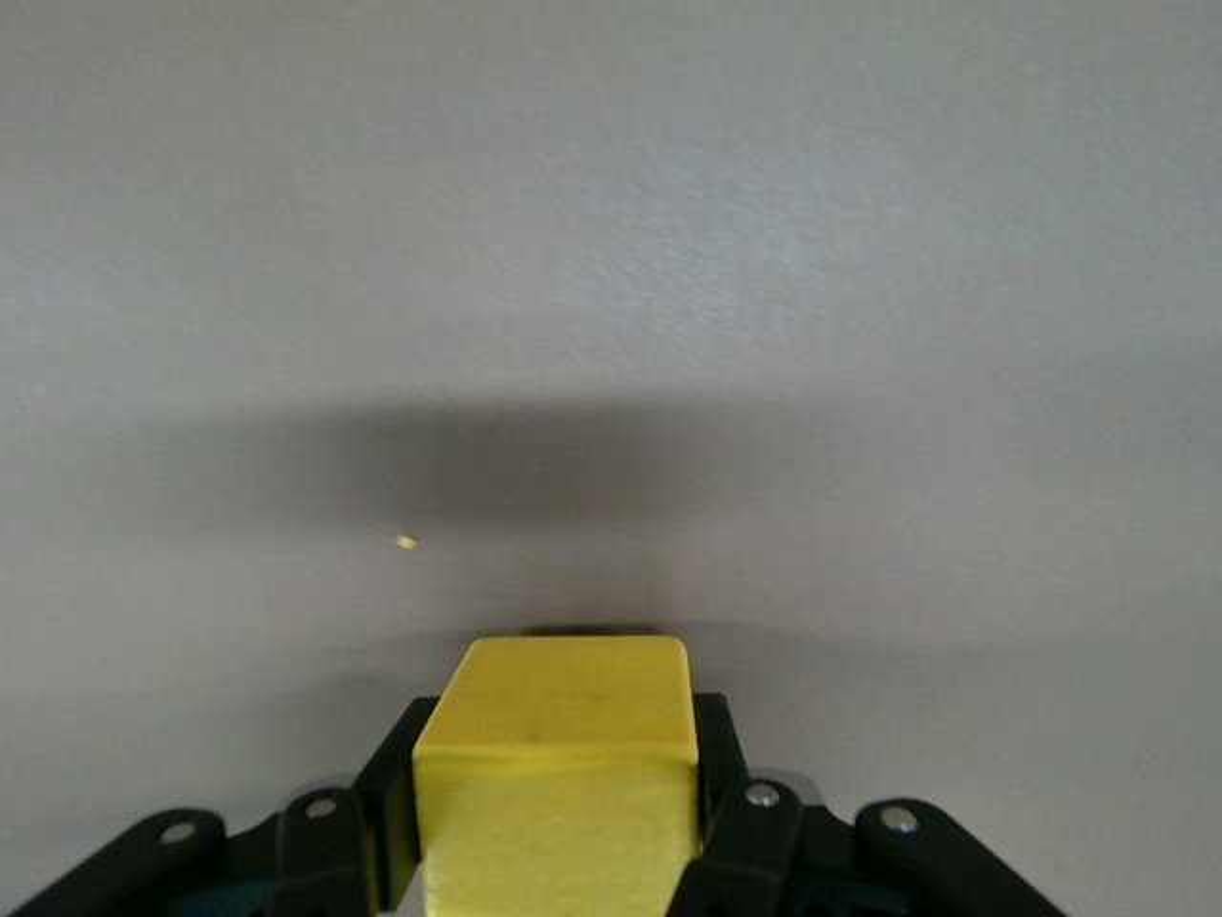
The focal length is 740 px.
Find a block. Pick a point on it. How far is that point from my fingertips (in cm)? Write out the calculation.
Where the fingertips would meet: pixel (567, 730), depth: about 16.4 cm
Block: pixel (554, 784), depth: about 12.7 cm
Forward = object depth - fingertip depth = 12.7 - 16.4 = -3.7 cm
Right of the fingertips: about 0.0 cm
Down from the fingertips: about -0.4 cm
Total distance = sqrt(forward^2 + right^2 + down^2) = sqrt((-3.7)^2 + 0.0^2 + (-0.4)^2) = 3.7 cm
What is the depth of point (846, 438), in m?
0.17
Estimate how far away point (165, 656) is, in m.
0.19
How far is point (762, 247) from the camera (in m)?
0.17
